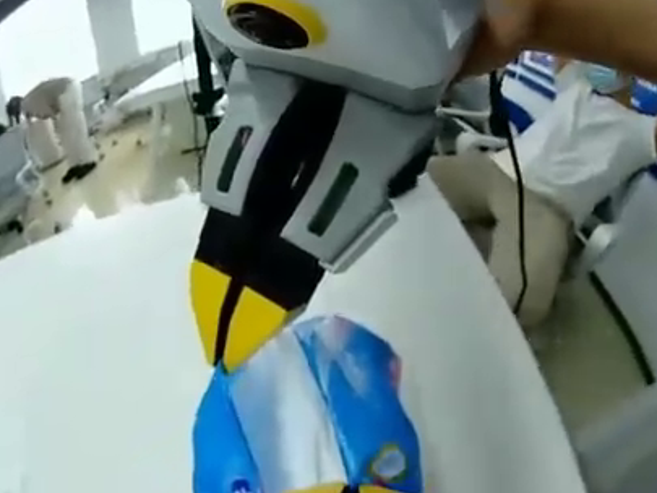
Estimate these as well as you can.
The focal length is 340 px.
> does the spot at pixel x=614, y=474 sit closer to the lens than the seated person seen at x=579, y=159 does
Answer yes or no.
Yes.
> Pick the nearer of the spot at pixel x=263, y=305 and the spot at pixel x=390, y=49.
spot at pixel x=390, y=49
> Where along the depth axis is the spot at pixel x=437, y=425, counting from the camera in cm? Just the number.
25.0
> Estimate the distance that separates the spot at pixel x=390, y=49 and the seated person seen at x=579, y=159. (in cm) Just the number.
100.7
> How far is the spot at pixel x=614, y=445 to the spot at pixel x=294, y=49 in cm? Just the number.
34.9
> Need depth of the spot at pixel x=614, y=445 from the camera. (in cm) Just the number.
18.2
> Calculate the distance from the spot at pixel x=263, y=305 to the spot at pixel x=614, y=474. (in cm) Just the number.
32.2
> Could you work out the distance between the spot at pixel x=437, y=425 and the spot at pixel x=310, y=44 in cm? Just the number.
28.1
